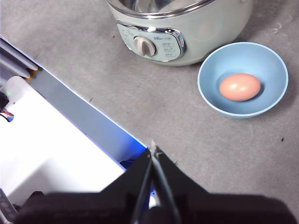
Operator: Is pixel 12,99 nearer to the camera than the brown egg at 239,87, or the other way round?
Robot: brown egg at 239,87
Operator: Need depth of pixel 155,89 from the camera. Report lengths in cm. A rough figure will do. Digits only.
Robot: 40
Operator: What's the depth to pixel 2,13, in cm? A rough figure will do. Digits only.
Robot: 66
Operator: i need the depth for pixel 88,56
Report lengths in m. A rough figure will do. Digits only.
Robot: 0.49
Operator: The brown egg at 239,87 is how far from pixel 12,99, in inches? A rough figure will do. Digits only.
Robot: 20
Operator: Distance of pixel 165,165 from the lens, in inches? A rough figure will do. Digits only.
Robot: 4
